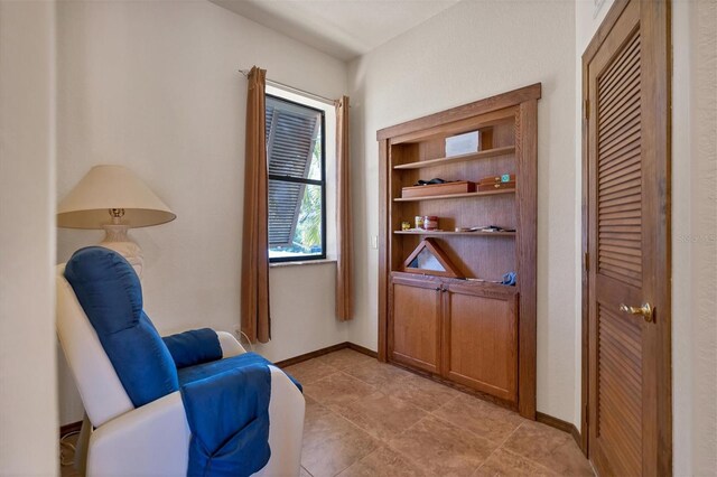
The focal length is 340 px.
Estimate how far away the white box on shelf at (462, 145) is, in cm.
269.5
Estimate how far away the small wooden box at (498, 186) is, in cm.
249.8
